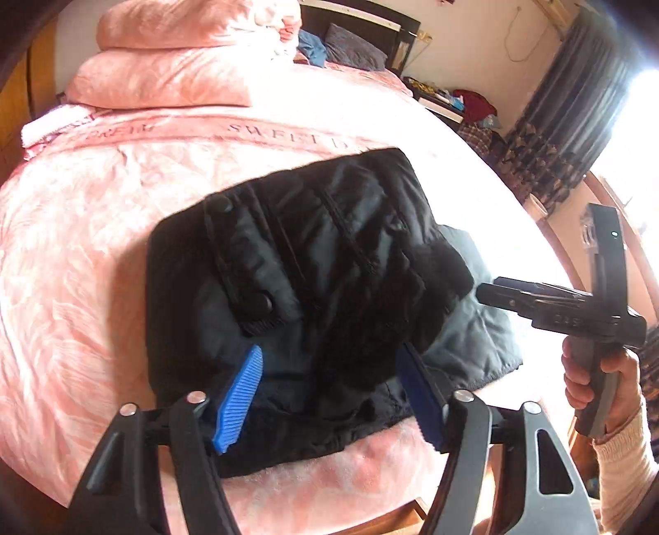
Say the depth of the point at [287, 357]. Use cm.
roughly 16.3 cm
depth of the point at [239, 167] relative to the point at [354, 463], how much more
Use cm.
roughly 17.0 cm
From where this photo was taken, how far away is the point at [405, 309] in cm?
roughly 15.7 cm
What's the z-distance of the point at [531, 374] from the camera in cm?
roughly 27.2 cm
